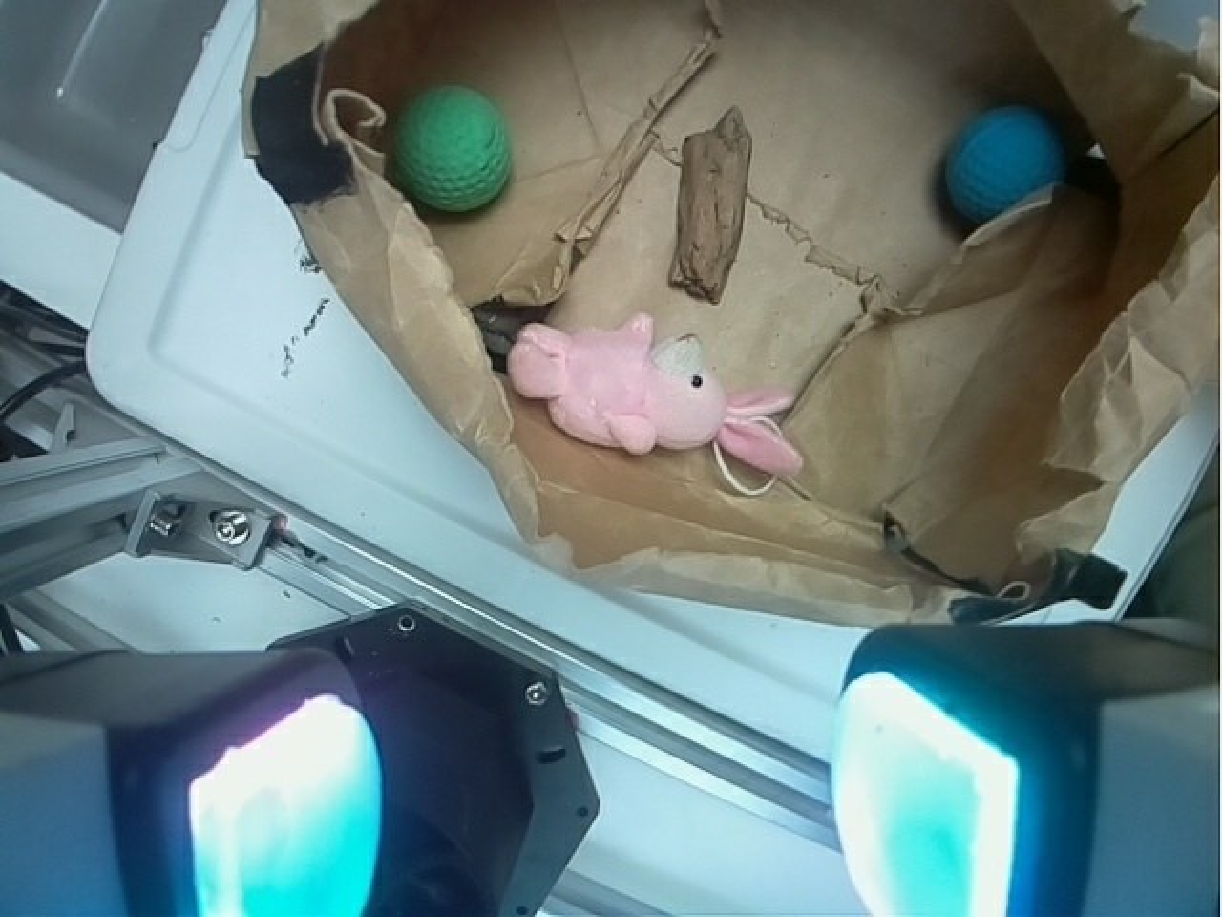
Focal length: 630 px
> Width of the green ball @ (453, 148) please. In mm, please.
38 mm
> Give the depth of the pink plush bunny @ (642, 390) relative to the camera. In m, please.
0.214 m
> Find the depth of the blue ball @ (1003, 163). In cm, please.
19.6 cm
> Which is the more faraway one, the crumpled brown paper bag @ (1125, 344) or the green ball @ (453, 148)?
The green ball
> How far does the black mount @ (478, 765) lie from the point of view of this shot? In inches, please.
8.9 in
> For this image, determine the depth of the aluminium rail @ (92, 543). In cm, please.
20.6 cm
